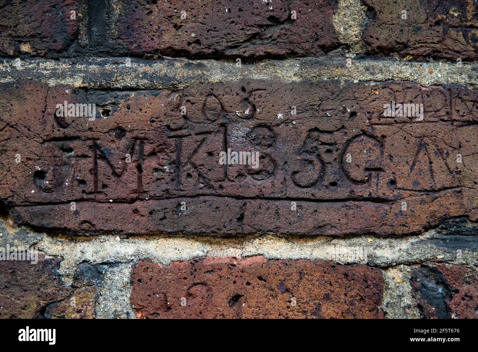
Q: How far into the scene is the surface at (431,283), counting from the camera? Answer in centimetres. Digits only.
A: 21.8
Q: Work out how far the dark brown brick seen at (255,289) is from the camera's viewpoint. Answer in centimetres. Digits only.
A: 21.9
Q: Distance of the surface at (431,283) relative to the dark brown brick seen at (255,289)? Answer in centimetres. Digits only.
A: 7.5
Q: Could you estimate how far the surface at (318,222) is from the camera? Answer in centimetres. Digits only.
A: 21.9
Q: What's the spatial distance between the surface at (293,11) and the surface at (318,222)? Answer in centimetres. Digits only.
A: 9.1
Q: How far does the camera sit from the surface at (268,283)? Answer in centimetres. Digits only.
A: 21.9
